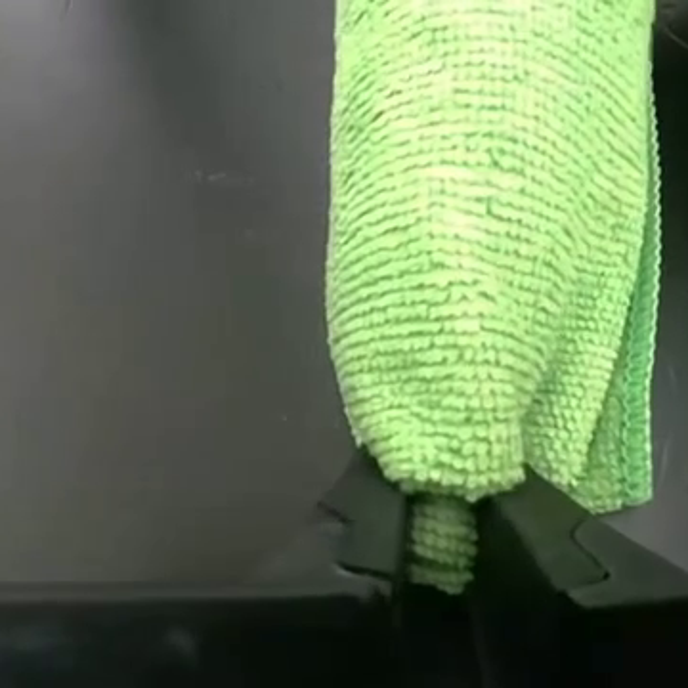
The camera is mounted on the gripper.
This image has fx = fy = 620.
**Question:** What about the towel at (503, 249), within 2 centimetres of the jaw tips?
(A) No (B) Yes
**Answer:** (A)

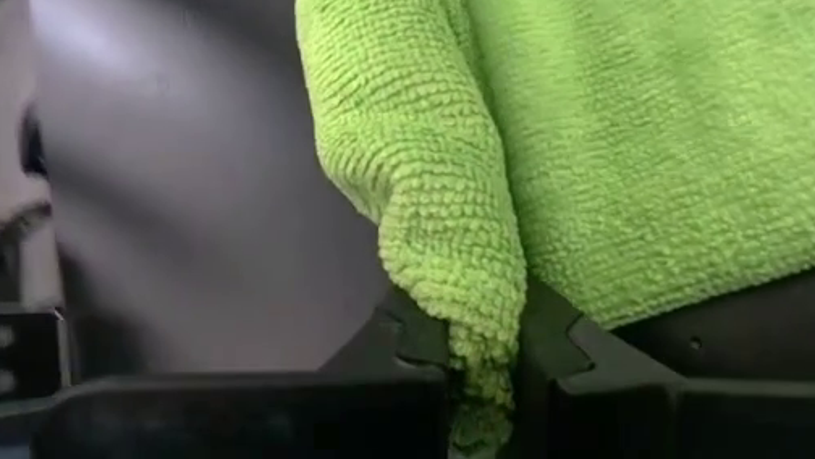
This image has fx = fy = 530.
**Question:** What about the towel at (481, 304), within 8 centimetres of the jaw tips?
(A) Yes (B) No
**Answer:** (A)

